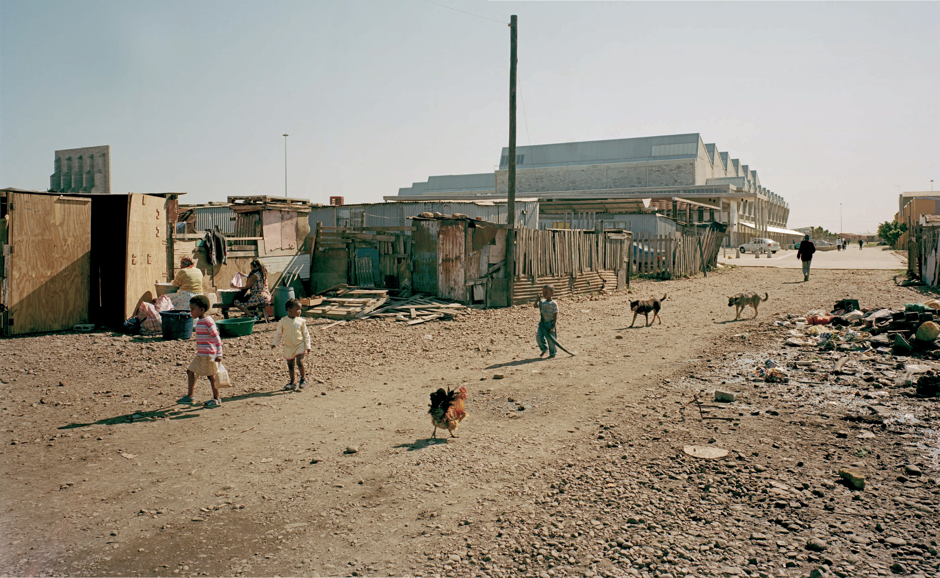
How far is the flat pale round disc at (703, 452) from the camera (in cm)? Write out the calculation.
Edges: (683, 449), (727, 454)
Actual size ≈ 37.8 cm
Size in the image = √((727 − 683)² + (454 − 449)²) = 44 px
Focal length ≈ 590 px
Depth = focal length × actual size / size in the image = 590 × 37.8 / 44 = 506.9 cm
